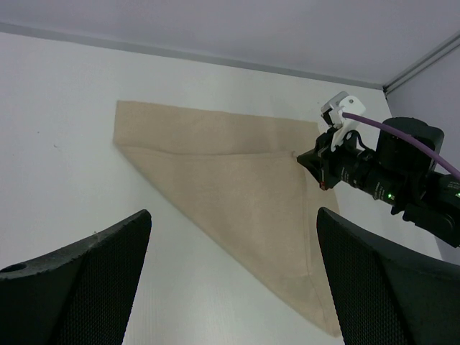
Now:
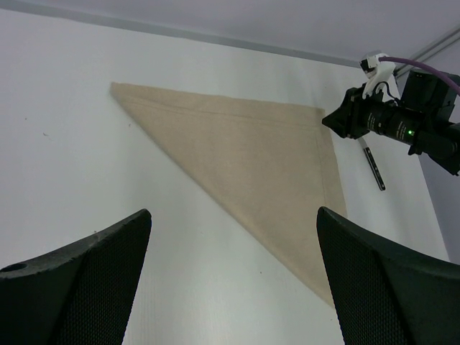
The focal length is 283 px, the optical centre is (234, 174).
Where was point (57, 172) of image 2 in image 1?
[66, 182]
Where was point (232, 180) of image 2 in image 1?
[230, 190]
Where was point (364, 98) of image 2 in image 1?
moved
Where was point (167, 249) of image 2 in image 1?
[168, 255]
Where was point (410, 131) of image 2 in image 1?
moved
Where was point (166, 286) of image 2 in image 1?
[166, 291]
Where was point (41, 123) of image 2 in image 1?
[52, 137]
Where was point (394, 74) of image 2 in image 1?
[385, 91]
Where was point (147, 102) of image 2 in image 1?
[150, 117]
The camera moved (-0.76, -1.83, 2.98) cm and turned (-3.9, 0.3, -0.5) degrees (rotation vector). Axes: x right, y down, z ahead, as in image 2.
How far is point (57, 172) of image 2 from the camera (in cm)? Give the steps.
Same point in image 1: (66, 182)
Lens distortion: small
Without the rotation = (66, 182) rotated by (3.9, -0.3, 0.5) degrees = (64, 161)
Disparity in y = 161 - 172 = -11 px
Pixels from centre = 161 - 174 = -13 px
Depth = (focal length × move down - pixels from centre × move ahead) / disparity = (283 × (-1.83) - (-13) × 2.98) / (-11) = (-517.89 - (-38.74)) / (-11) = -479.15 / (-11) = 43.6 cm
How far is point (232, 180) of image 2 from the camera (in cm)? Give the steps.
Same point in image 1: (230, 190)
Lens distortion: small
Without the rotation = (230, 190) rotated by (3.9, -0.3, 0.5) degrees = (228, 171)
Disparity in y = 171 - 180 = -9 px, too small to triangulate
Depth ≈ 55.2 cm
